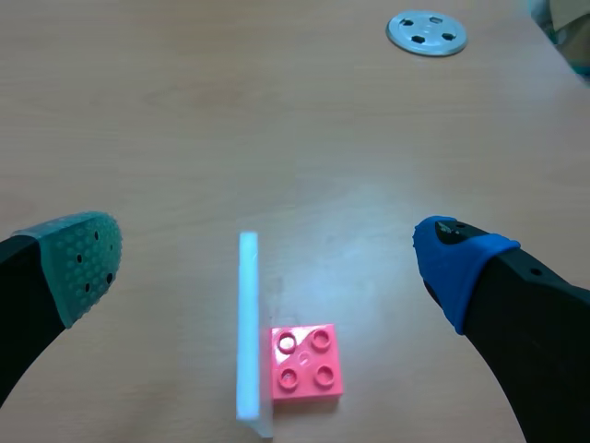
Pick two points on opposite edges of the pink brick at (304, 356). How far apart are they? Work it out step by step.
True span ~ 3.5 cm
Endpoints: (303, 326), (307, 399)
Apparent span = sqrt((307 - 303)**2 + (399 - 326)**2) = 73 px
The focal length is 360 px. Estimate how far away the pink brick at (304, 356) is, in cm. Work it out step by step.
Distance = focal length * true span / apparent span = 360 * 3.5 / 73 = 17.3 cm
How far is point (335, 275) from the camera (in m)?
0.23
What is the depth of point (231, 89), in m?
0.31
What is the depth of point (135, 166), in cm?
26.1
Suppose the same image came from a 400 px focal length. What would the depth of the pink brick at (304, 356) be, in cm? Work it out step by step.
Distance = focal length * true span / apparent span = 400 * 3.5 / 73 = 19.2 cm
